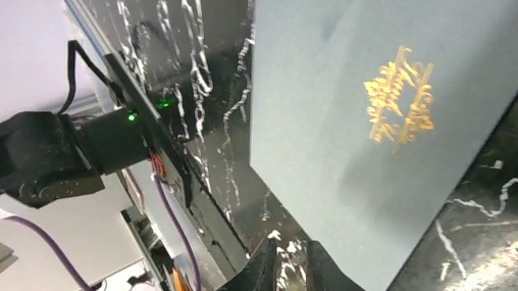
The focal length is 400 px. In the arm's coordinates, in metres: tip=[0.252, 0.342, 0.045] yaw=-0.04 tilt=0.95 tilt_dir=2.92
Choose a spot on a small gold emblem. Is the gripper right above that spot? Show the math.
Small gold emblem: pixel (399, 73)
Going straight down, the gripper lands at: (363, 206)
Error right in the picture ≈ 0.009 m
Error up in the picture ≈ 0.061 m
Picture right, in the arm's axes = (cos(yaw), sin(yaw)) = (cos(-0.04), sin(-0.04)) = (0.999, -0.040)
Picture up, in the arm's axes = (-sin(yaw), cos(yaw)) = (0.040, 0.999)
Move = error right × picture right + error up × picture up = 0.009 × (0.999, -0.040) + 0.061 × (0.040, 0.999) = (0.011, 0.061) m
Target = tip + move = (0.252, 0.342) + (0.011, 0.061) = (0.263, 0.403) m
Length of the move = √(0.011² + 0.061²) = 0.062 m
Lined up (within 0.02 m)? 0.062 ≥ 0.02, so no
